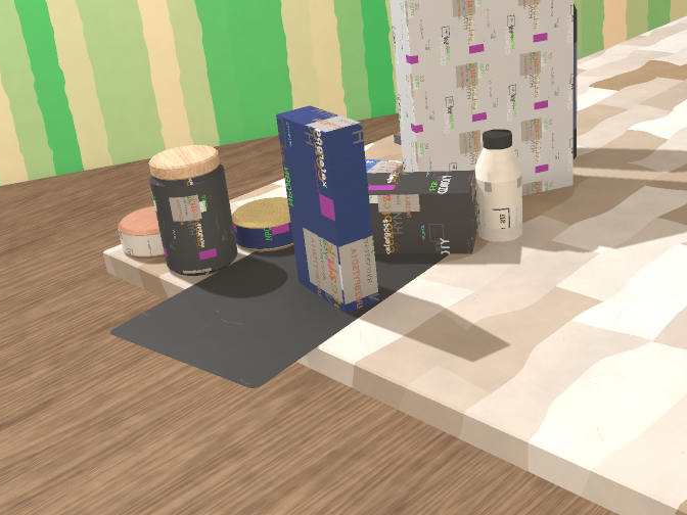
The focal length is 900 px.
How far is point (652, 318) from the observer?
781 millimetres

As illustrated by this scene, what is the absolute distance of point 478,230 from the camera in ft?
3.199

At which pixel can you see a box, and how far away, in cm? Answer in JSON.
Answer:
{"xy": [329, 205], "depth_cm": 80.6}

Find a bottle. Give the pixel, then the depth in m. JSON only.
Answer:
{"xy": [499, 188], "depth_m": 0.933}

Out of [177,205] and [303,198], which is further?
[177,205]

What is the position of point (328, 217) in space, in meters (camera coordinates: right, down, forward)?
(-0.014, -0.037, 0.815)

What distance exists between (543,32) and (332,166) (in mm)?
357

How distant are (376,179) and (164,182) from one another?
227 millimetres

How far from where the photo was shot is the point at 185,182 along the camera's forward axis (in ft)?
2.989

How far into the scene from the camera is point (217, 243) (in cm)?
94.6

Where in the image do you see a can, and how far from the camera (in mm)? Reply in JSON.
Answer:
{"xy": [263, 225], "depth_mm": 983}

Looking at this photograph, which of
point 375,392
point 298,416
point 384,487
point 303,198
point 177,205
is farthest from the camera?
point 298,416

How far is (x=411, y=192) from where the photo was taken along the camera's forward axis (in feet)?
3.034

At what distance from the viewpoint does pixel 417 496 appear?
164.7 cm

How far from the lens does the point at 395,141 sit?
1.311 meters

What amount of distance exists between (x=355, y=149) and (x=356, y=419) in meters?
1.178

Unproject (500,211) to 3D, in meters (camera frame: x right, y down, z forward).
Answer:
(0.165, -0.049, 0.944)

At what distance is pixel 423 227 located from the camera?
0.935 meters

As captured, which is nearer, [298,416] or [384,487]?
[384,487]

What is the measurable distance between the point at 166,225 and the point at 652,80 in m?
0.914
